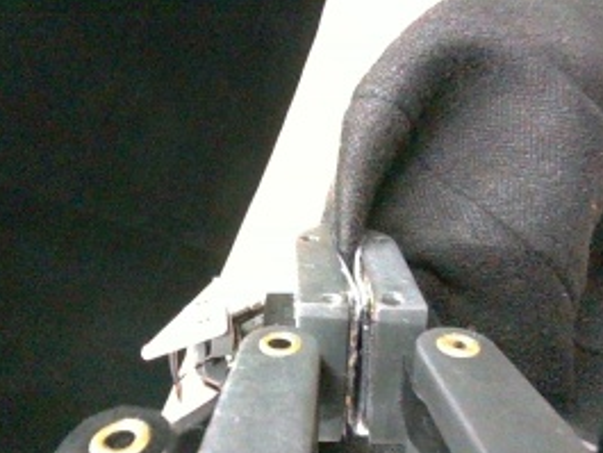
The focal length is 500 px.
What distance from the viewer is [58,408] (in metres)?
1.39

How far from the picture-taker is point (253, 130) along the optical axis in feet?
4.72

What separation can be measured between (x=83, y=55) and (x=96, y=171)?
0.27 m

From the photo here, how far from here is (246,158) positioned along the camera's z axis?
1459mm

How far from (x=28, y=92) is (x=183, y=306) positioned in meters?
0.73

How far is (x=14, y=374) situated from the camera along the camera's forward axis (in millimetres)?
1278

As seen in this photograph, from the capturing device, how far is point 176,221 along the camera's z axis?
1396 mm

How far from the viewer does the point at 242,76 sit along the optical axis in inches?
53.62

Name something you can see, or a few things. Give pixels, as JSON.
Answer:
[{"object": "black cloth", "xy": [547, 153]}]

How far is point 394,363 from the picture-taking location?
0.08 metres

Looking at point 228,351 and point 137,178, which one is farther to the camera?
point 137,178

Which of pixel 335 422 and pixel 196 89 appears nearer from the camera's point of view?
pixel 335 422

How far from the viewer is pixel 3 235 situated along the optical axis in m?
1.15

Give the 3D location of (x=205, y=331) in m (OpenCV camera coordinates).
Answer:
(-0.079, 0.087, 0.409)

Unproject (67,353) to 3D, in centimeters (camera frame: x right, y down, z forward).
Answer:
(-64.5, 35.1, 134.4)

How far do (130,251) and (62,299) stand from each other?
21.1 centimetres

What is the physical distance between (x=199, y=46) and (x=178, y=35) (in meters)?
0.06

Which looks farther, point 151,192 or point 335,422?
point 151,192
